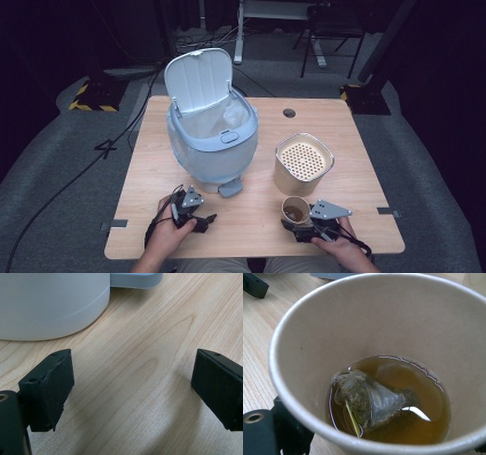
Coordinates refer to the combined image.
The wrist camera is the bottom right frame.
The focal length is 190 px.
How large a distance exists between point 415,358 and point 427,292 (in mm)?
45

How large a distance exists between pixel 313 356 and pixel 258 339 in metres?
0.119

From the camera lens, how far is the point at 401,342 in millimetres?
120

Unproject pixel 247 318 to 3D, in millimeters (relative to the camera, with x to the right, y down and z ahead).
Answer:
(-127, -50, 204)

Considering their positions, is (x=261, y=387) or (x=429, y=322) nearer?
(x=429, y=322)

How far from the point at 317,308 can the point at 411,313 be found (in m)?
0.050

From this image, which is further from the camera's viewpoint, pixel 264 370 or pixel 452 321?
pixel 264 370

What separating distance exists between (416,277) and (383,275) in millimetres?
16

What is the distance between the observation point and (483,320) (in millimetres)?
78

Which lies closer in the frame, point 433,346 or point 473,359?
point 473,359

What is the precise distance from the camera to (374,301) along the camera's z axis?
0.324ft

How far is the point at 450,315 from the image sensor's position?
90 millimetres

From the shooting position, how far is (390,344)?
0.405ft

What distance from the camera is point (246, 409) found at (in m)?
0.131

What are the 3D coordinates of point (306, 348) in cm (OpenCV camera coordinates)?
(-2.6, -0.7, 8.5)

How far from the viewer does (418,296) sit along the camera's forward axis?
95 millimetres

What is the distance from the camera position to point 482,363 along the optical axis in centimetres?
8.0
